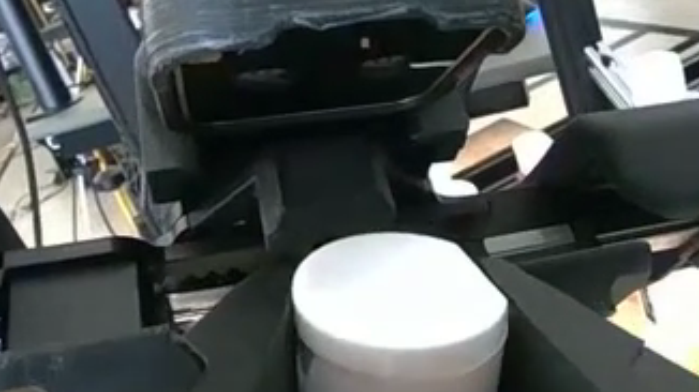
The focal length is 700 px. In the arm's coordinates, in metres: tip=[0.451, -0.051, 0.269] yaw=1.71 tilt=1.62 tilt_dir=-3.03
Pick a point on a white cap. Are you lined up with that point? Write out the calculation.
White cap: at (397, 300)
Where the gripper would land if lowered straight down: (389, 285)
Gap right in the image ≈ 0.002 m
Gap up in the image ≈ -0.020 m
Image right, in the arm's axes = (cos(yaw), sin(yaw)) = (cos(1.71), sin(1.71)) = (-0.139, 0.990)
Image up, in the arm's axes = (-sin(yaw), cos(yaw)) = (-0.990, -0.139)
Move = gap right × image right + gap up × image up = 0.002 × (-0.139, 0.990) + (-0.020) × (-0.990, -0.139) = (0.020, 0.005) m
Target = tip + move = (0.451, -0.051) + (0.020, 0.005) = (0.471, -0.046) m
Length of the move = √(0.020² + 0.005²) = 0.021 m
Lined up (within 0.02 m)? 0.021 ≥ 0.02, so no
